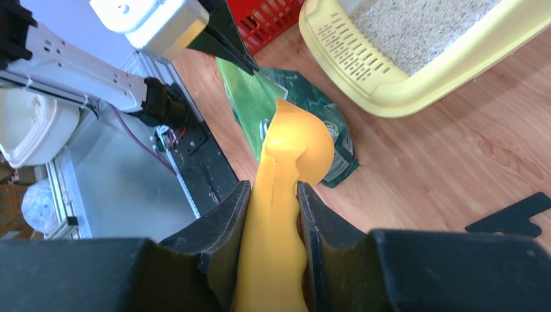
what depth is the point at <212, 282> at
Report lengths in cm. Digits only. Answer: 6.0
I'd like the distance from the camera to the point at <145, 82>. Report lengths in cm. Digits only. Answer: 54.1
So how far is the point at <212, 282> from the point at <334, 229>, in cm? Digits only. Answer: 3.9
